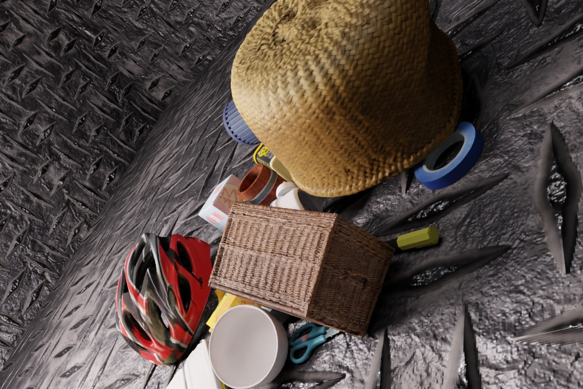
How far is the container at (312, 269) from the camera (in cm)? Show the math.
Opposite edges: (221, 235), (382, 288)
Physical span ≈ 20.2 cm
Span in pixels = √((382 - 221)² + (288 - 235)²) = 169 px
Focal length ≈ 530 px
Depth = focal length × physical span / span in pixels = 530 × 20.2 / 169 = 63.3 cm
